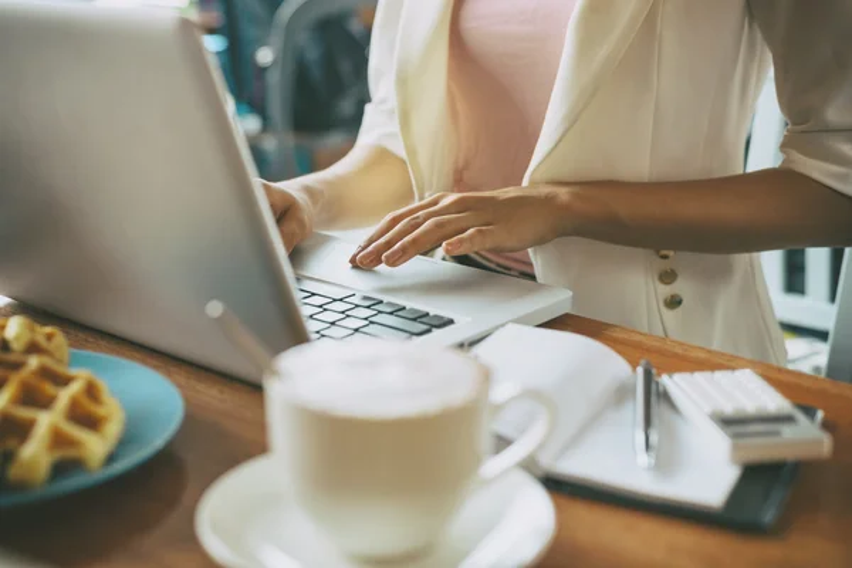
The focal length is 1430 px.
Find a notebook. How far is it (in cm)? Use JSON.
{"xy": [609, 435], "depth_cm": 84.0}
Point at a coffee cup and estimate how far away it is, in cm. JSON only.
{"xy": [389, 439], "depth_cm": 65.8}
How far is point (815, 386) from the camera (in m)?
0.945
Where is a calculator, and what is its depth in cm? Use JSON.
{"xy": [747, 416], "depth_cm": 82.4}
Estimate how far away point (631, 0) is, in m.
1.231
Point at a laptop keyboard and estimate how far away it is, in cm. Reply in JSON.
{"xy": [361, 314], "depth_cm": 104.9}
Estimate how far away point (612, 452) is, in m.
0.820
